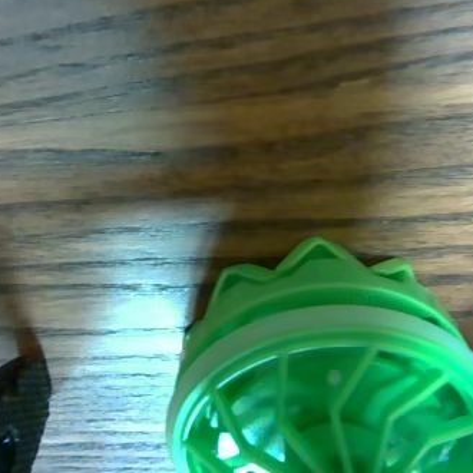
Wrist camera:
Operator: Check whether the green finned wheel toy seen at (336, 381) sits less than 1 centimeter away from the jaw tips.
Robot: no
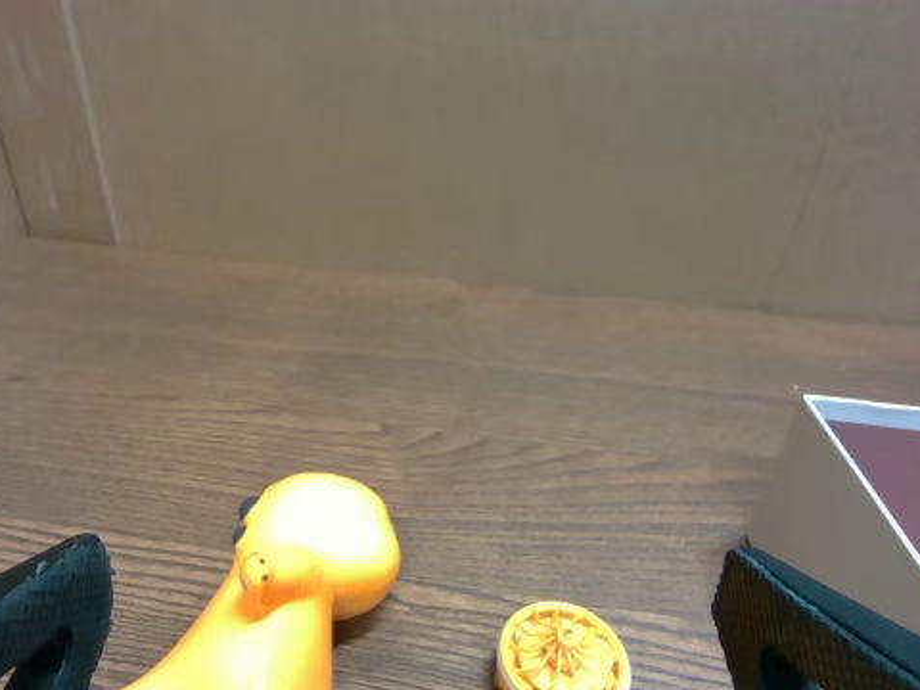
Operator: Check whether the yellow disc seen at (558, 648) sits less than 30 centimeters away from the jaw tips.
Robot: yes
